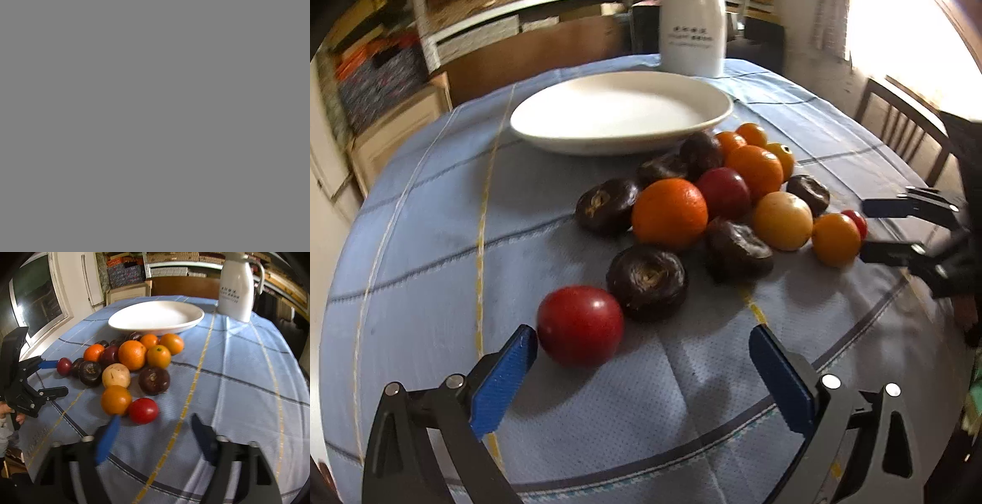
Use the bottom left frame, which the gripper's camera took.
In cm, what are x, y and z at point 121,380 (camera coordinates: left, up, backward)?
(4.4, 0.5, -14.9)

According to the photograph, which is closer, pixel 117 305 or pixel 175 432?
pixel 175 432

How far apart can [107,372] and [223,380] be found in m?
0.165

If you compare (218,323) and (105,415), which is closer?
(105,415)

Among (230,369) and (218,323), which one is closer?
(230,369)

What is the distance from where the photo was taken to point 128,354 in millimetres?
161

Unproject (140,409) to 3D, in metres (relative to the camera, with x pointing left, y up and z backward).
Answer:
(0.015, -0.026, -0.117)

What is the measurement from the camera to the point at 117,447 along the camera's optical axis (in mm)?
113

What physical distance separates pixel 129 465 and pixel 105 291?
1.790m

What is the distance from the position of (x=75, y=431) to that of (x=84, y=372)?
0.090 meters

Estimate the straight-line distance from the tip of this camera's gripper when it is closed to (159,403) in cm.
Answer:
2.1

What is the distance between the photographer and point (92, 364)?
172 millimetres

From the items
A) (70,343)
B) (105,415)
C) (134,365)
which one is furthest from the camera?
(70,343)

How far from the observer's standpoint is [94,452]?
62 millimetres

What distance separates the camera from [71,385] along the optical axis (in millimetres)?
185

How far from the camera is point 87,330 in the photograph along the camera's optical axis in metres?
0.366

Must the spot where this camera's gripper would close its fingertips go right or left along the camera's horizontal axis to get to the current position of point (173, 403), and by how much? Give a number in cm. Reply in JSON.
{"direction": "right", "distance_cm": 2.1}

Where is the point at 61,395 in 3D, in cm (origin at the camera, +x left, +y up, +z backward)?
(15.2, -1.8, -14.8)

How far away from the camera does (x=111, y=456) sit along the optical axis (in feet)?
0.350

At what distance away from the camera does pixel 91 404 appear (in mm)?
154

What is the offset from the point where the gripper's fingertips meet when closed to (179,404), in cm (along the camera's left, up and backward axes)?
(-2.8, 1.2, -1.3)

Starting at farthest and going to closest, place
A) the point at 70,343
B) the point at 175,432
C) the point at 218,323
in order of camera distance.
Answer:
1. the point at 70,343
2. the point at 218,323
3. the point at 175,432

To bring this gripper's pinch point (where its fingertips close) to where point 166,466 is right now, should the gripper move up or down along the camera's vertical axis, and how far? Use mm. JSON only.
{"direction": "down", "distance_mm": 44}

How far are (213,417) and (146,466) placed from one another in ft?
0.304

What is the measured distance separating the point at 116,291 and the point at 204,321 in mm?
1406

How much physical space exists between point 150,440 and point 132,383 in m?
0.087

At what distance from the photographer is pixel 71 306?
89.0 cm
